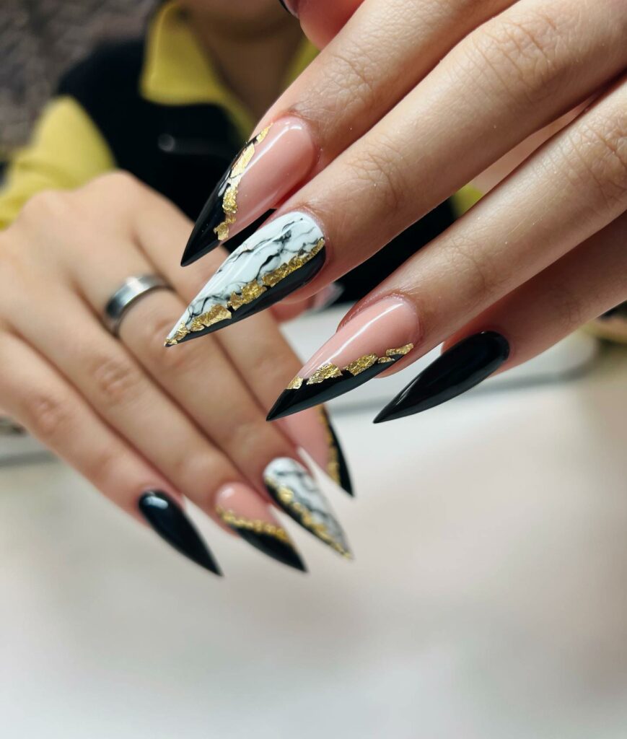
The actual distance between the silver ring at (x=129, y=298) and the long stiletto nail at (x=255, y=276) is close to 8 centimetres.
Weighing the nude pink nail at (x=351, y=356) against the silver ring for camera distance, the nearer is the nude pink nail.
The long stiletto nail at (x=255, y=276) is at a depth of 15 centimetres.
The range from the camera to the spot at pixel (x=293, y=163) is 15 centimetres.
